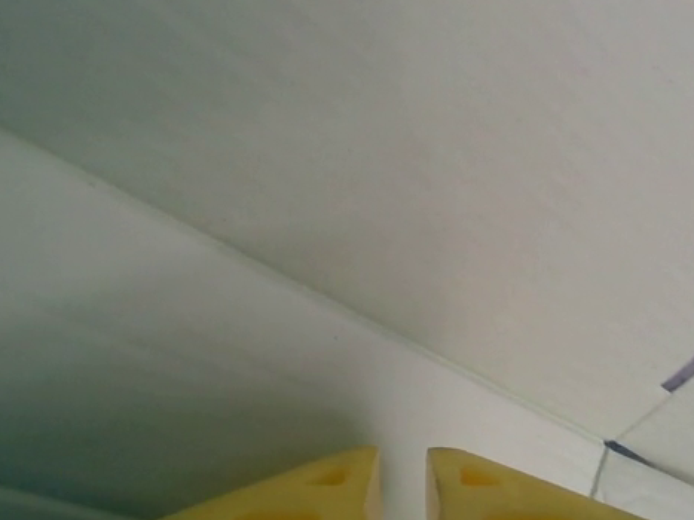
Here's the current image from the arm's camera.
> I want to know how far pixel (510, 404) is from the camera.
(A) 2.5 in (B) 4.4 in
B
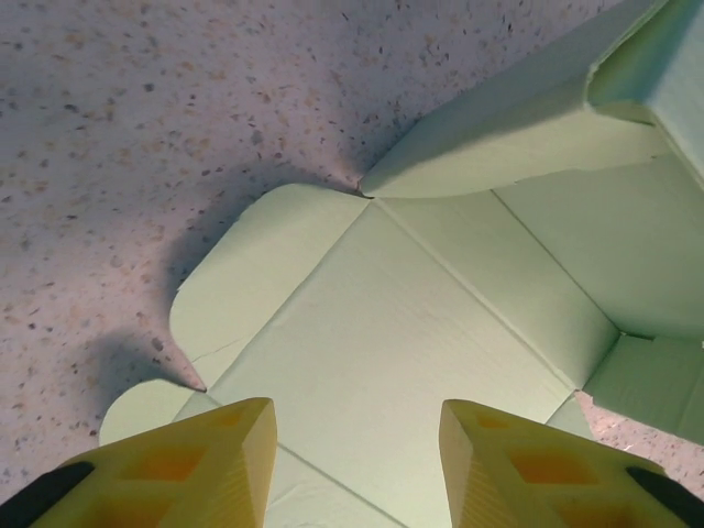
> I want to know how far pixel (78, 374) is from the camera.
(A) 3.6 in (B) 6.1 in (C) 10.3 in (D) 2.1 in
B
